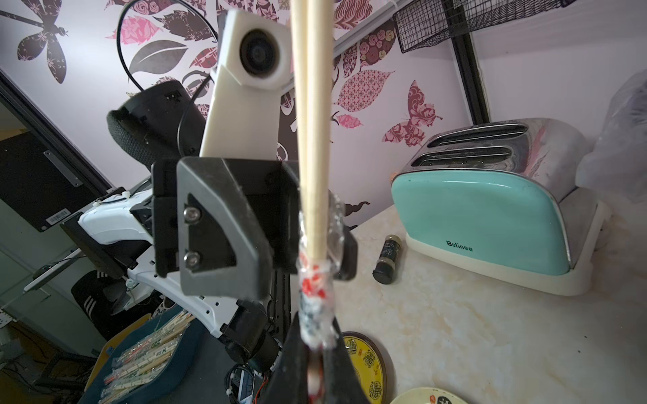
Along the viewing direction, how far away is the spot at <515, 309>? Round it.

34 centimetres.

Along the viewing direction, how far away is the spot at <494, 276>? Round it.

37 centimetres.

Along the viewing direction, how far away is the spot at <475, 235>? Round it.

36 centimetres.

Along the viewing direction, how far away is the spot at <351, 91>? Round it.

63 centimetres.

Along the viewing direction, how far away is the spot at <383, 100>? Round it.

65 centimetres.

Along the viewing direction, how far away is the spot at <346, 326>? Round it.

47 centimetres.

